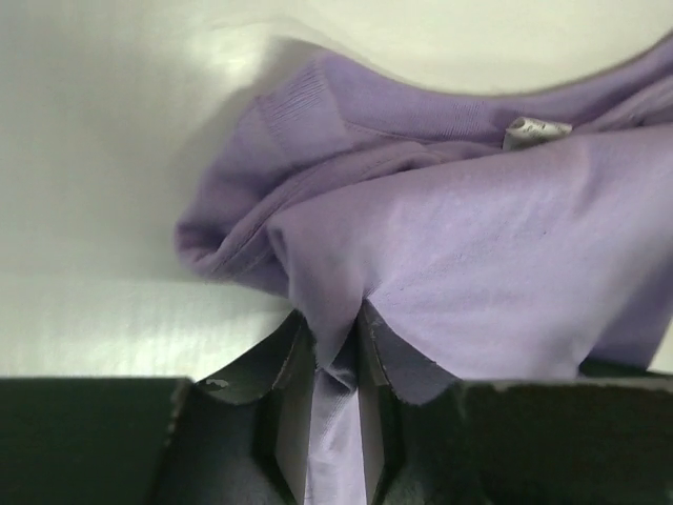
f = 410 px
Find the small white label and give the pixel.
=> (537, 130)
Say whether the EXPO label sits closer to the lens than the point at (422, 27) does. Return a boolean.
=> I can't answer that: there isn't an EXPO label in the photo.
